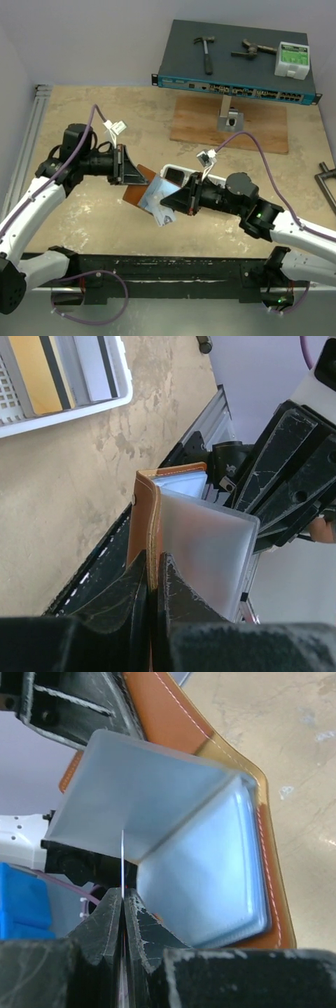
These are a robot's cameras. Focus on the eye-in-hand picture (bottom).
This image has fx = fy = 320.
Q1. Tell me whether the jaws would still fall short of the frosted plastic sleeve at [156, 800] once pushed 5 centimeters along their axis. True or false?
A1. false

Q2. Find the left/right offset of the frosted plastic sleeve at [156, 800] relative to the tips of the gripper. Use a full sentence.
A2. The lateral move that lines the hand up with the frosted plastic sleeve at [156, 800] is 1.4 centimeters right.

